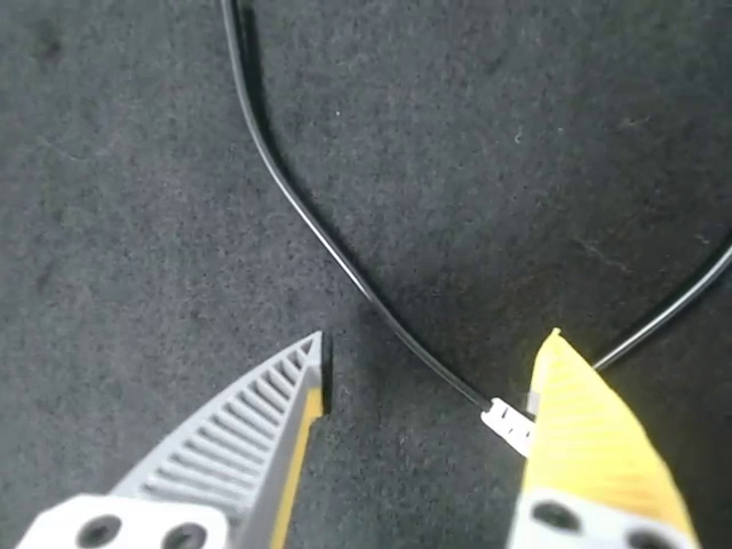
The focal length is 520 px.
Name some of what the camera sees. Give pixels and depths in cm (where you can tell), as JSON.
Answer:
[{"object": "white connector", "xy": [509, 422], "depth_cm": 13.7}, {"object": "black cable", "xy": [321, 235]}]

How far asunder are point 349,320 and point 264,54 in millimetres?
73

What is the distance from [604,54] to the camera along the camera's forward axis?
0.421 ft

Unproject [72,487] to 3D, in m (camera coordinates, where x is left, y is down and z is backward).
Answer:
(0.082, 0.064, -0.153)

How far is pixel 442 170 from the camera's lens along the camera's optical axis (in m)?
0.135

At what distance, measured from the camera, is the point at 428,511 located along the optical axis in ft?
0.471

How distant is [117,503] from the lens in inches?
2.89

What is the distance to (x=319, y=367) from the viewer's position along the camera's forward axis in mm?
112

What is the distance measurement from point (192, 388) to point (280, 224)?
5.2 centimetres

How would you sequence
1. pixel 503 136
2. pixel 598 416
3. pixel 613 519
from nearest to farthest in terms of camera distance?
pixel 613 519
pixel 598 416
pixel 503 136

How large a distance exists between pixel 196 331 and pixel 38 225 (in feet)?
0.174

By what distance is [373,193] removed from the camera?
137 millimetres

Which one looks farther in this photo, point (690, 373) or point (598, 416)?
point (690, 373)

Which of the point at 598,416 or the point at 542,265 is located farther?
the point at 542,265

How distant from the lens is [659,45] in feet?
0.417

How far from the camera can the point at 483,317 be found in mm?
137

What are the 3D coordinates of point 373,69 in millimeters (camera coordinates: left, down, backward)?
(-5, -51, -134)

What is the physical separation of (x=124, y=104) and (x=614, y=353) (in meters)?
0.145
